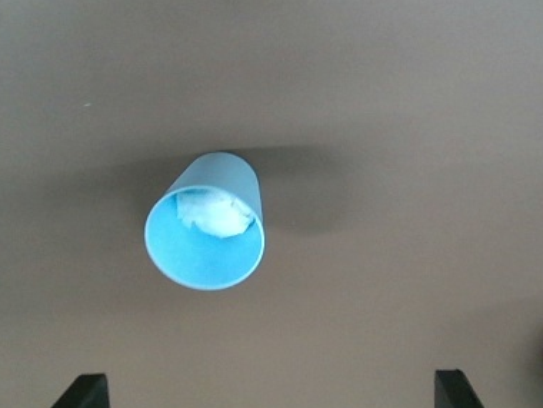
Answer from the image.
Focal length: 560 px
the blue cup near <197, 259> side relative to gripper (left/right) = left
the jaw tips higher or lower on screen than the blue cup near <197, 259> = lower
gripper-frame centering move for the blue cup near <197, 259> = left: 2.7 inches, down: 1.0 inches
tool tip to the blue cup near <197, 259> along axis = 9.1 inches
